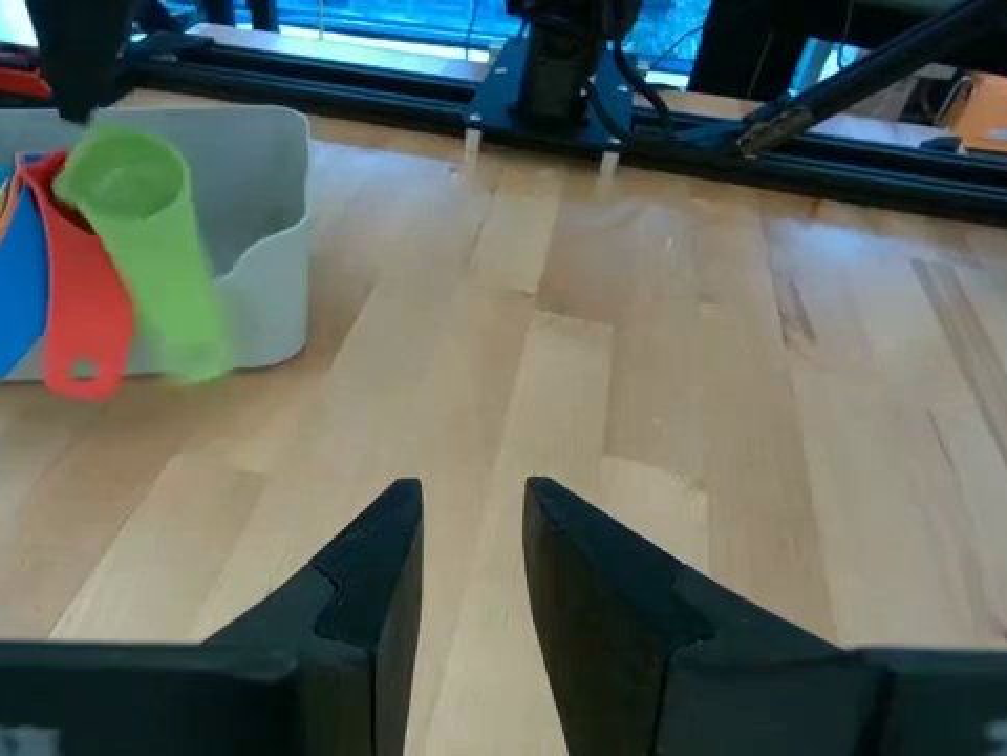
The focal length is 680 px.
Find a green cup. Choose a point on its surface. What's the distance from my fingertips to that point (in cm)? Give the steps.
Where the fingertips would meet: pixel (470, 506), depth ≈ 11.0 cm
Green cup: pixel (152, 234), depth ≈ 28.5 cm
Forward = object depth - fingertip depth = 28.5 - 11.0 = 17.5 cm
Right of the fingertips ≈ -11.7 cm
Down from the fingertips ≈ -8.3 cm
Distance = sqrt(forward^2 + right^2 + down^2) = sqrt(17.5^2 + (-11.7)^2 + (-8.3)^2) = 22.6 cm
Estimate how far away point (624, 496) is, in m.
0.301
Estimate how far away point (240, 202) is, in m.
0.424
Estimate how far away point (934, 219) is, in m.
0.492
